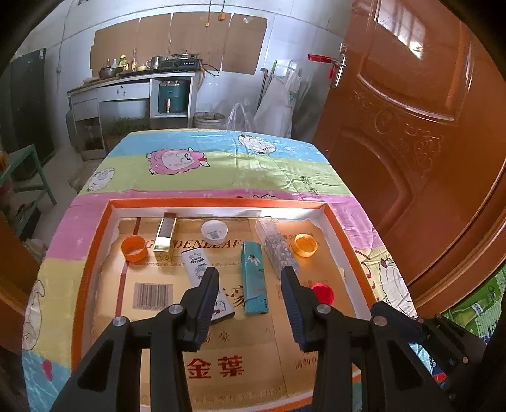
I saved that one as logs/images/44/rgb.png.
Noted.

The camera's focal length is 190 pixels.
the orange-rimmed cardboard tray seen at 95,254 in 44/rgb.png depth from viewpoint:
15.6 cm.
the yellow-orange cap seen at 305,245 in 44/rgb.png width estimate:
3.1 cm.
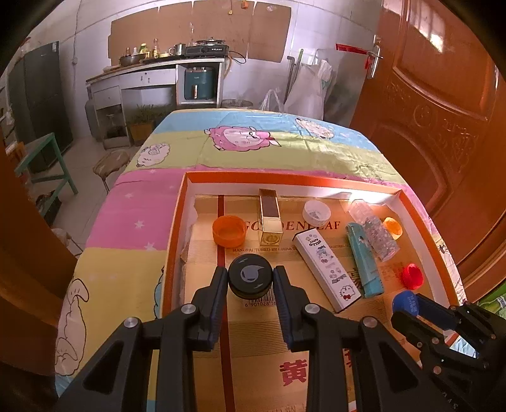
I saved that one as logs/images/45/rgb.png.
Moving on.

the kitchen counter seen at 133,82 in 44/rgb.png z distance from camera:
97.2 cm.
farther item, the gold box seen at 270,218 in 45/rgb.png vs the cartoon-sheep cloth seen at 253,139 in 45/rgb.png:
The cartoon-sheep cloth.
